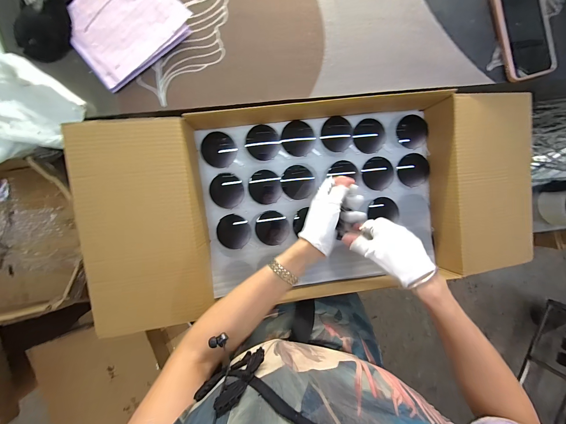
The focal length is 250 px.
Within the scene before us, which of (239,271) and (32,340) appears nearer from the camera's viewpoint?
(239,271)

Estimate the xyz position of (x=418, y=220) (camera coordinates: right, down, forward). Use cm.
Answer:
(27.1, 1.8, 49.3)

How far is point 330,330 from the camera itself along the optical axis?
381 millimetres

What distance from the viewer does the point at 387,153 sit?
1.574 feet

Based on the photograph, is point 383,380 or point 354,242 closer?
point 383,380

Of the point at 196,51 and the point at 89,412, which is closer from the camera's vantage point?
the point at 196,51

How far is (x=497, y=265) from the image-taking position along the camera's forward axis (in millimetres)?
441

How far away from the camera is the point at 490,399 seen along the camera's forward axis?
0.309 metres

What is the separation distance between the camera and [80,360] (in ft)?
2.236

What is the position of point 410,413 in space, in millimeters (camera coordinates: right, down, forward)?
(100, 158, 193)

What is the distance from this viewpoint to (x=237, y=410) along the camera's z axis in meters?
0.196

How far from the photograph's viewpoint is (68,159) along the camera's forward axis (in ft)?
1.130

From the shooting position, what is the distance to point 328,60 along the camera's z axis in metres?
0.396

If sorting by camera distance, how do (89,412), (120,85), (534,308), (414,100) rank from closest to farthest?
(120,85) < (414,100) < (89,412) < (534,308)

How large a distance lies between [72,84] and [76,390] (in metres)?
0.775

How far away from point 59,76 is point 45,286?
0.411m

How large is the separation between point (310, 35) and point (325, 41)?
2.7 centimetres

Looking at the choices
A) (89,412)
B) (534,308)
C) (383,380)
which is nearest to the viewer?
(383,380)

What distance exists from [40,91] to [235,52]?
0.290 meters

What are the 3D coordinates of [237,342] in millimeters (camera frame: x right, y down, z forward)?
(-63, 180, 341)

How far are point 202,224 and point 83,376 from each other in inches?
25.37

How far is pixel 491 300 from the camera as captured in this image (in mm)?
1374

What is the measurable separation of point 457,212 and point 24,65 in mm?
716
